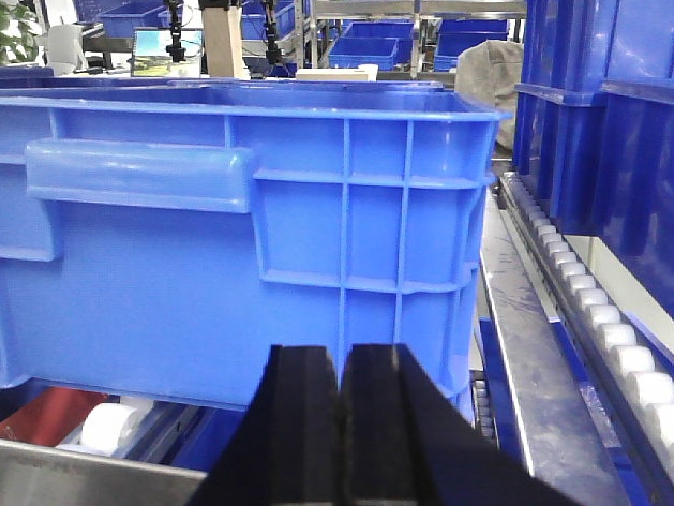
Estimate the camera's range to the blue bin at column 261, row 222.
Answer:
~24.2 cm
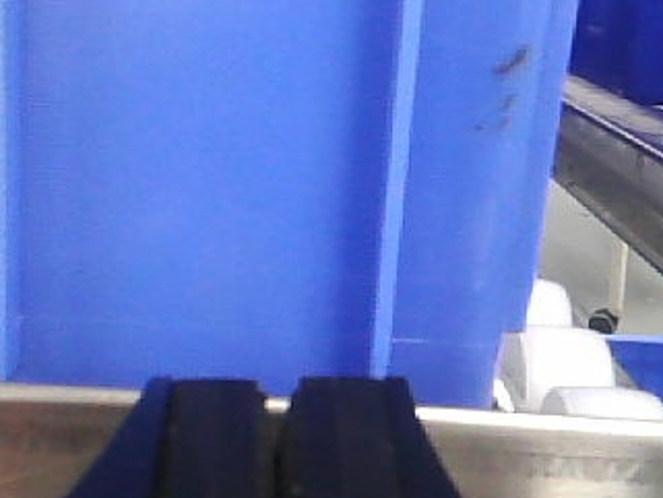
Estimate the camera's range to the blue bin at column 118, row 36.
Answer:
~17.8 cm
